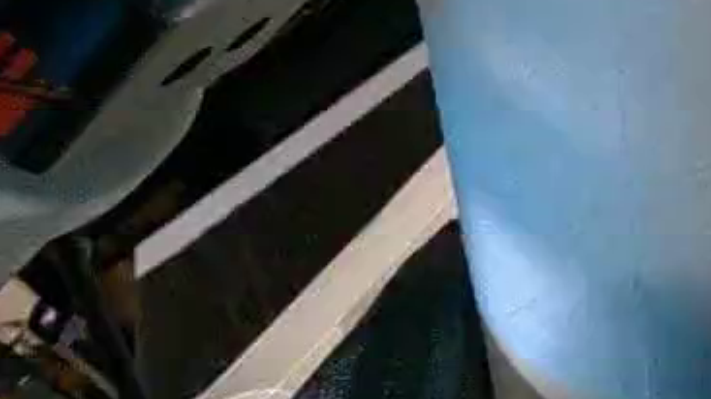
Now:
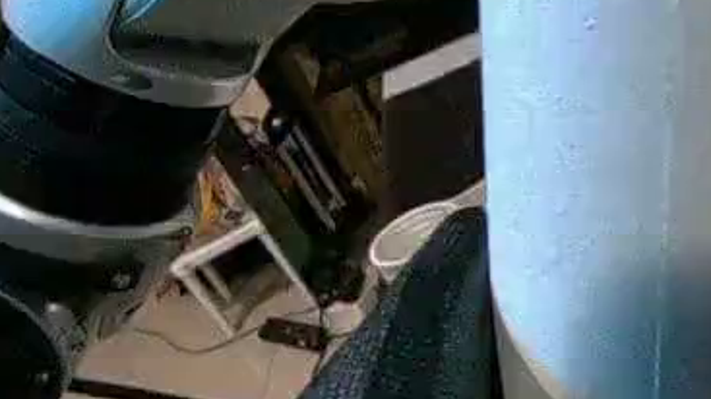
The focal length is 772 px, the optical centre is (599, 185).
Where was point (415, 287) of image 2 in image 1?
on the gripper
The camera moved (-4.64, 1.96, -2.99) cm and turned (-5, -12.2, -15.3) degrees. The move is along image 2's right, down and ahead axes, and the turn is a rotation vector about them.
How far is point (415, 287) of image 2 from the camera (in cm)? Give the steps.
Match in image 1: it moves with the camera, so can't triangulate
Estimated depth: about 8.2 cm
